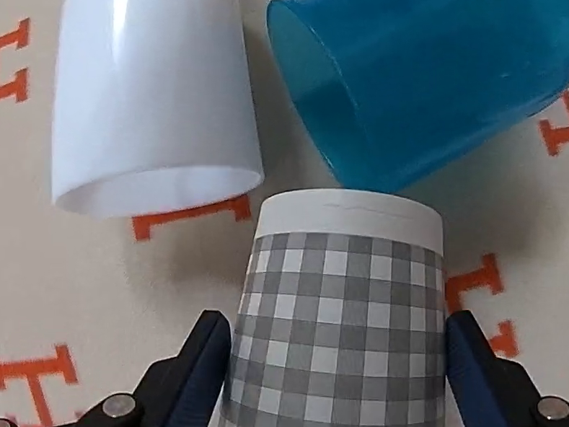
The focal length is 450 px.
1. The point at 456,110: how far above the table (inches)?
Roughly 1.9 inches
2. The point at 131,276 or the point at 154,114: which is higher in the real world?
The point at 154,114
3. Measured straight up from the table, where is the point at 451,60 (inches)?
Roughly 2.2 inches
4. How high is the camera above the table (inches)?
Roughly 6.3 inches
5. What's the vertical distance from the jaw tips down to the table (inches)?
Roughly 1.0 inches
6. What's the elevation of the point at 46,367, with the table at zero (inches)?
Roughly 0.0 inches
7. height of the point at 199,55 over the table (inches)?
Roughly 1.9 inches
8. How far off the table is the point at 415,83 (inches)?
Roughly 2.2 inches
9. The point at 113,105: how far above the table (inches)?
Roughly 2.2 inches
